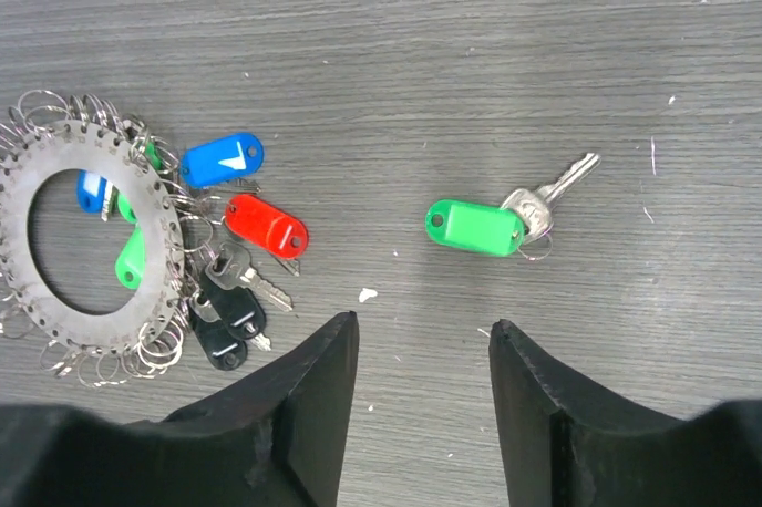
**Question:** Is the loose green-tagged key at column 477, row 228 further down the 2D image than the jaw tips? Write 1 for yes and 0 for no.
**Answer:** 0

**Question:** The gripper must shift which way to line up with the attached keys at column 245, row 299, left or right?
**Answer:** left

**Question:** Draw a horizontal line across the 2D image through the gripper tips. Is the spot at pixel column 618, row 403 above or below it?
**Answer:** below

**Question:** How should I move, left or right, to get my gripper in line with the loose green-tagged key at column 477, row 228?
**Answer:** right

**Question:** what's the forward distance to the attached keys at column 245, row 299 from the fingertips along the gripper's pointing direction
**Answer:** roughly 0.075 m

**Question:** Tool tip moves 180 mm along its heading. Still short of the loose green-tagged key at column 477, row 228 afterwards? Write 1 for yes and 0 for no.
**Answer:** 0

